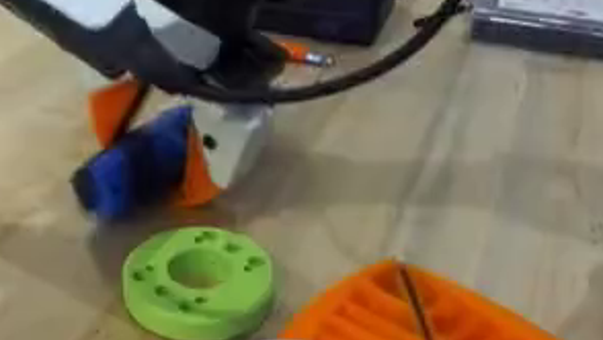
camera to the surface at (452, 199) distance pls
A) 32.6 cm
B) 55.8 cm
B
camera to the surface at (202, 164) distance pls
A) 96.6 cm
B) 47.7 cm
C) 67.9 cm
B
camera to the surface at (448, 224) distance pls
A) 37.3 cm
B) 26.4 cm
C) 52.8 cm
C
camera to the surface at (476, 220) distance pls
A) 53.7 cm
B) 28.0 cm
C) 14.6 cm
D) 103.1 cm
A
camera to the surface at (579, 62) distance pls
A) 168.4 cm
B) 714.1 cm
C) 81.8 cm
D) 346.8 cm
C
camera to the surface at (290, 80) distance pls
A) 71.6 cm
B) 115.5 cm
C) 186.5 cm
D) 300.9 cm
A
